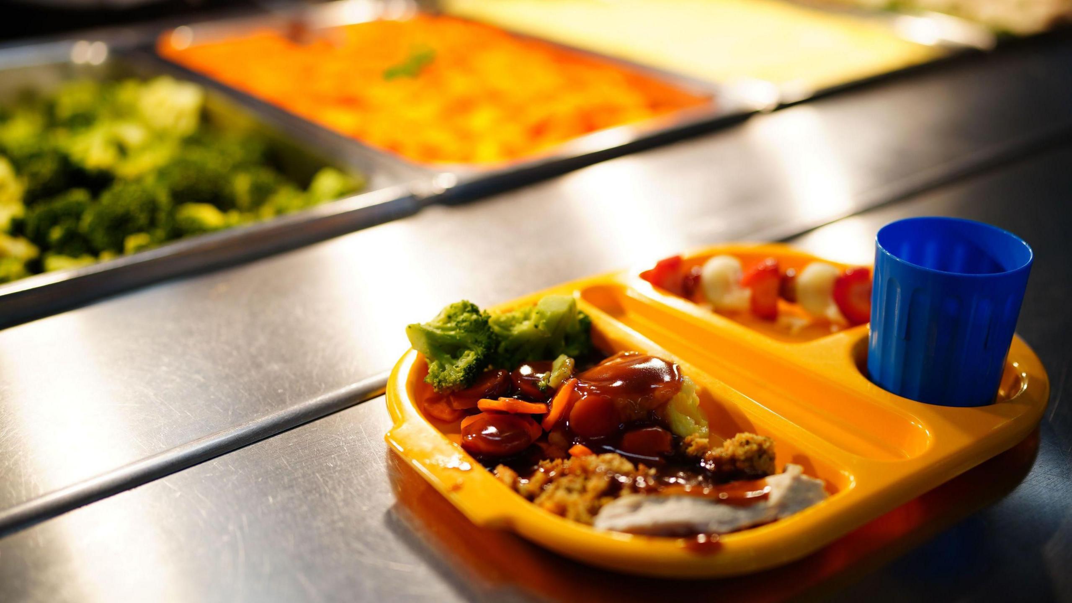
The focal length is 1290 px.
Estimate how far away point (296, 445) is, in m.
0.655
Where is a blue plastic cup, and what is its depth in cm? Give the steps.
Location: (944, 308)
Opposite edges: (927, 403), (962, 220)
Size in pixels = √((962 - 927)² + (403 - 220)²) = 186 px
True size ≈ 9.0 cm
Depth = focal length × true size / size in pixels = 1290 × 9.0 / 186 = 62.4 cm
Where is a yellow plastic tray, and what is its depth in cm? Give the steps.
Location: (745, 399)
Opposite edges: (386, 437), (1040, 415)
Size in pixels = √((1040 - 386)² + (437 - 415)²) = 654 px
True size ≈ 31.7 cm
Depth = focal length × true size / size in pixels = 1290 × 31.7 / 654 = 62.5 cm
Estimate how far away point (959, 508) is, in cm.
60.0
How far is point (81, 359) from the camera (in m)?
0.748
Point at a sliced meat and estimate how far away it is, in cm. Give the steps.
Location: (710, 510)
Opposite edges: (594, 525), (825, 493)
Size in pixels = √((825 - 594)² + (525 - 493)²) = 233 px
True size ≈ 10.0 cm
Depth = focal length × true size / size in pixels = 1290 × 10.0 / 233 = 55.4 cm
